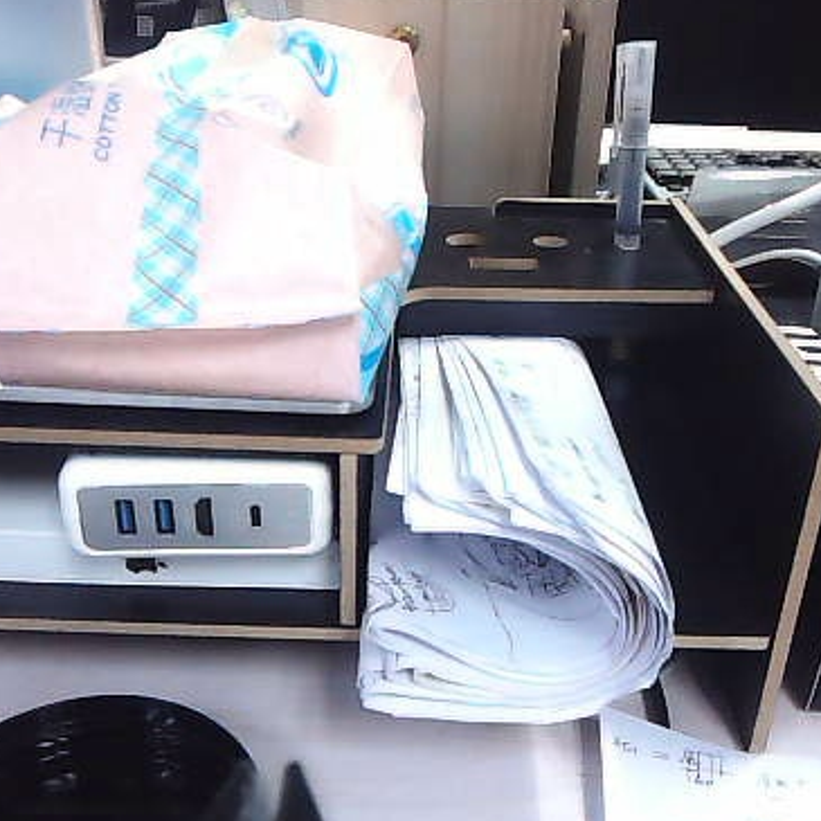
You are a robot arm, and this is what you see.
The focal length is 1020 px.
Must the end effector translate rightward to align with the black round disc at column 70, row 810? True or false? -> false
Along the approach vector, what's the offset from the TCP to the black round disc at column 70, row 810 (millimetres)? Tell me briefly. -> 126 mm.
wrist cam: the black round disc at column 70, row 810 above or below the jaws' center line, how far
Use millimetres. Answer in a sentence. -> Move 182 mm down.
